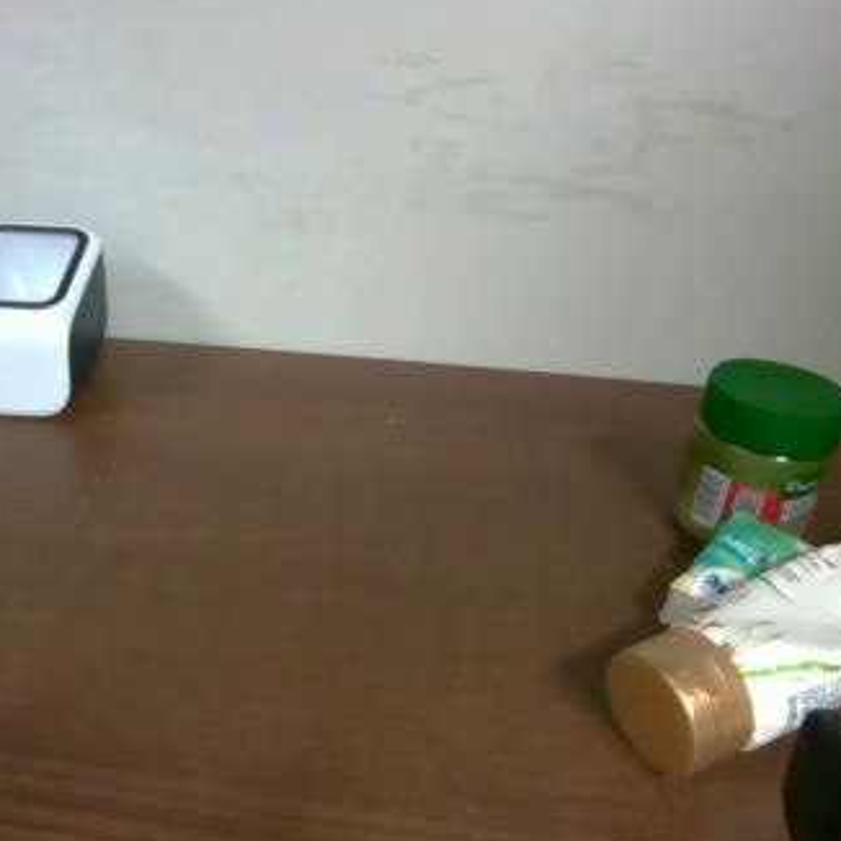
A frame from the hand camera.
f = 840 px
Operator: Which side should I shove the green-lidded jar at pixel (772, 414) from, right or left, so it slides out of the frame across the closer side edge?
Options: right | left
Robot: left
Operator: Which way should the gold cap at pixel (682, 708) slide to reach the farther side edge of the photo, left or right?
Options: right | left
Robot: left
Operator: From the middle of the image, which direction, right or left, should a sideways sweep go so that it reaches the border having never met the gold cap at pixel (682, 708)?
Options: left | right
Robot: left
